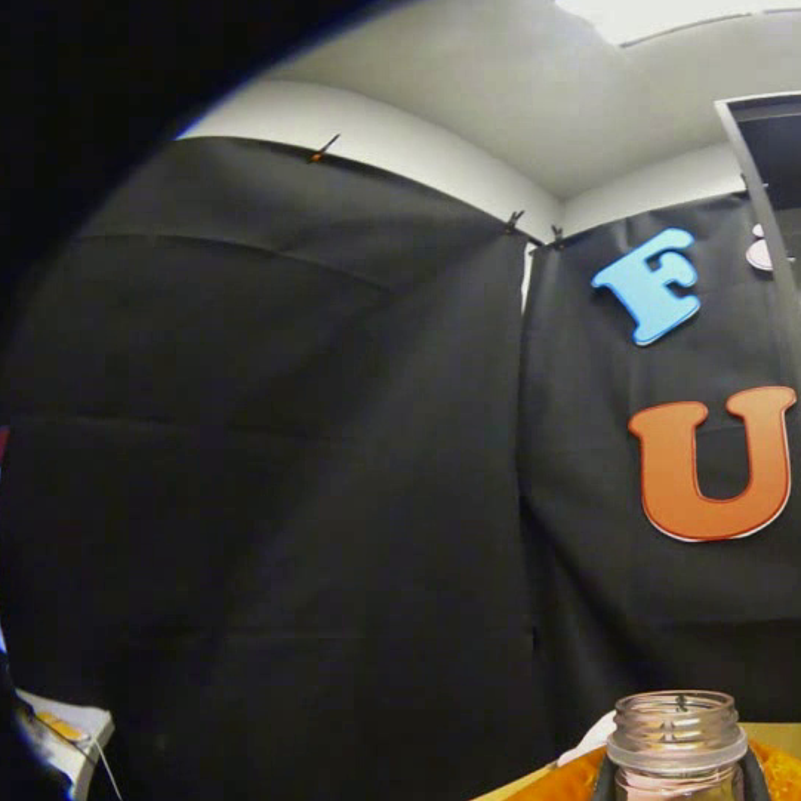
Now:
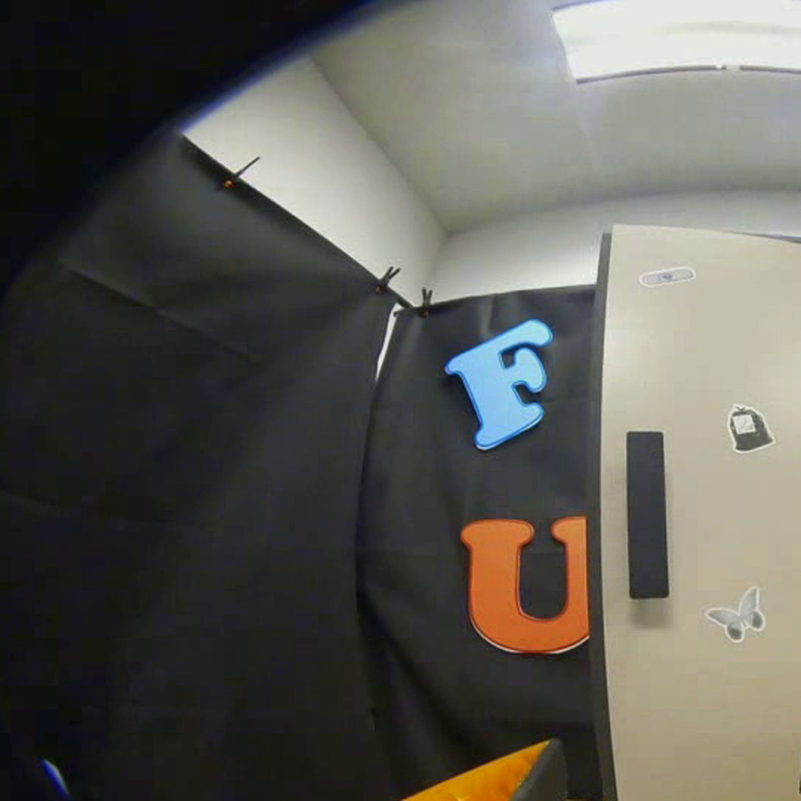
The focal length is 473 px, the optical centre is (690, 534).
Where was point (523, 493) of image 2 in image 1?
[690, 378]
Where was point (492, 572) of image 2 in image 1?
[665, 458]
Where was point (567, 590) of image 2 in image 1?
[751, 464]
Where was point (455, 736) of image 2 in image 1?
[627, 652]
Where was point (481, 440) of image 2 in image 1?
[640, 337]
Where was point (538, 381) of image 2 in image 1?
[688, 277]
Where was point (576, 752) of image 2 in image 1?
[766, 656]
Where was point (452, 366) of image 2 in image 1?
[598, 280]
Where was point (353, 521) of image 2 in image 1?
[511, 428]
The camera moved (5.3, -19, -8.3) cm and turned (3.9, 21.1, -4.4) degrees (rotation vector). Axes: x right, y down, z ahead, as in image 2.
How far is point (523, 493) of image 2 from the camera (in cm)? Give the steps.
Match in image 1: (690, 378)
Lens distortion: too large to triangulate
Depth ≈ 88.1 cm
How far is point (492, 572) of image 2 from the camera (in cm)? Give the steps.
Match in image 1: (665, 458)
Lens distortion: too large to triangulate
Depth ≈ 83.8 cm
